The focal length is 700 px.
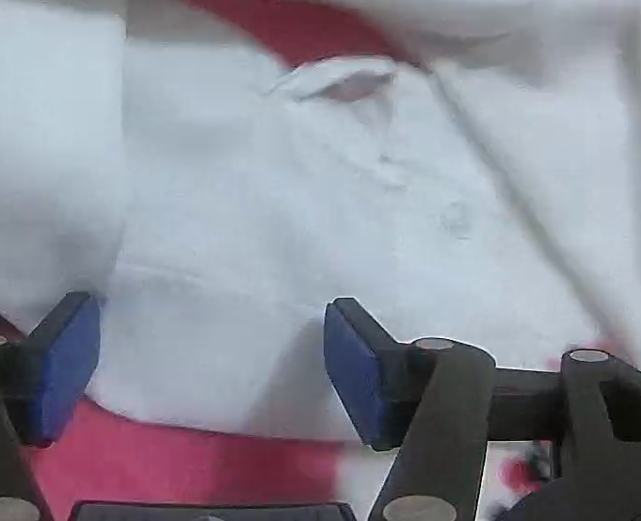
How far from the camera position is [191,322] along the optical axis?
0.555 feet

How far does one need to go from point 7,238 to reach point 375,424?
0.303 ft

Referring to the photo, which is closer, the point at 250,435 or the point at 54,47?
the point at 54,47

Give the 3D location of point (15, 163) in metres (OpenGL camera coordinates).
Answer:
(-0.067, 0.020, -0.143)

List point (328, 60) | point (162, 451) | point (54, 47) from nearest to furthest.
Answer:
point (54, 47)
point (162, 451)
point (328, 60)

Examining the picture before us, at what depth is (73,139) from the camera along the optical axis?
14.7cm

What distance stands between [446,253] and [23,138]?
12.4cm

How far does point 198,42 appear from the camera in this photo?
18.1 cm

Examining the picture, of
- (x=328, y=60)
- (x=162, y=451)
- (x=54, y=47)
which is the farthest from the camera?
(x=328, y=60)

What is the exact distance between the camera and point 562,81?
232mm

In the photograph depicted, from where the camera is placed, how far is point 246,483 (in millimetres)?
171

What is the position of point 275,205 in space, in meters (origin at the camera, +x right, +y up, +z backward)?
(-0.012, 0.014, -0.183)

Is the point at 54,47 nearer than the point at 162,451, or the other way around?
the point at 54,47

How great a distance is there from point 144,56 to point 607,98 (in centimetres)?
16.8

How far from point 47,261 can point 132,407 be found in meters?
0.041

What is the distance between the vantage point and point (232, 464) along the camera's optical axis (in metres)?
0.171

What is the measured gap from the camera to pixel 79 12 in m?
0.143

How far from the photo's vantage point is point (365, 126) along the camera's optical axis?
0.202m

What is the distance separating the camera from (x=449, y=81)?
213 millimetres

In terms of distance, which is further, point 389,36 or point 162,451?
point 389,36

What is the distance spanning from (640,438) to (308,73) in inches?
5.44

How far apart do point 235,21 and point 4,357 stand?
122mm

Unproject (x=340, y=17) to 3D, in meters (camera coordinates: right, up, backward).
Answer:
(0.007, 0.073, -0.204)
